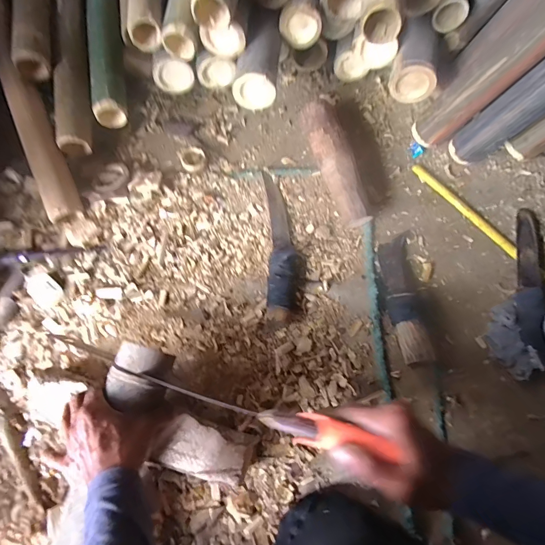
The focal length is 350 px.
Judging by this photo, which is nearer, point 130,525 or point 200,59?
point 130,525

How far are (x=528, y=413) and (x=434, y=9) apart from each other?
0.660m

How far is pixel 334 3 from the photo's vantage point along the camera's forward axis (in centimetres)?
59.5

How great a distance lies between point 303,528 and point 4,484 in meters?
0.432

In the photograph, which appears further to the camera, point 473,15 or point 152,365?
point 473,15

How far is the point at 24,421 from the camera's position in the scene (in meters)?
0.538

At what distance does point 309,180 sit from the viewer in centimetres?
67.3

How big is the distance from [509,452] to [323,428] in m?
0.369

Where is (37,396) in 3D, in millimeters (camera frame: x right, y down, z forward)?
(-334, 176, 500)

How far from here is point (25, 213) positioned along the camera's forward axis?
640 mm

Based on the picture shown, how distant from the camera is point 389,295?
592mm

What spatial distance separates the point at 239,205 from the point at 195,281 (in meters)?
0.165

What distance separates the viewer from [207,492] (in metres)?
0.504

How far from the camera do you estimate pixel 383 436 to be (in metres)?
0.335

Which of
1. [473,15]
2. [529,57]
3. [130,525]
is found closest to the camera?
[130,525]

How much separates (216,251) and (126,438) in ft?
1.081

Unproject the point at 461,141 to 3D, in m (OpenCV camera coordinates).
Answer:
(0.345, -0.239, 0.644)

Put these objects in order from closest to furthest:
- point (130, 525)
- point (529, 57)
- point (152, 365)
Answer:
point (130, 525)
point (152, 365)
point (529, 57)

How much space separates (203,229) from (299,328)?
24.9cm

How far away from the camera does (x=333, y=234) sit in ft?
2.090

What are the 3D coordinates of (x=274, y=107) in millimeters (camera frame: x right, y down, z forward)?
(4, -342, 729)

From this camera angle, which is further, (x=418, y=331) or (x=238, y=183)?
(x=238, y=183)

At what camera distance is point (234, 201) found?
0.663 metres
